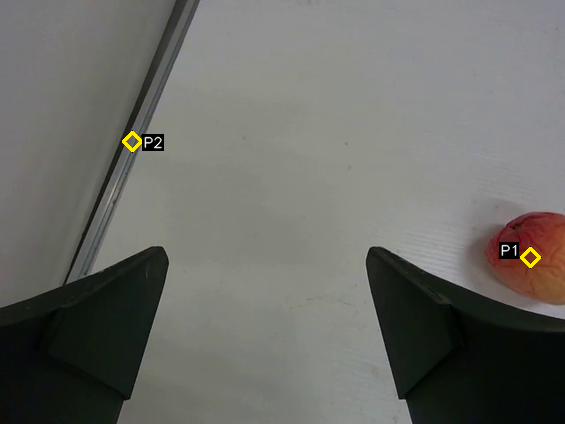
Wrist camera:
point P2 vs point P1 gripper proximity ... point P1
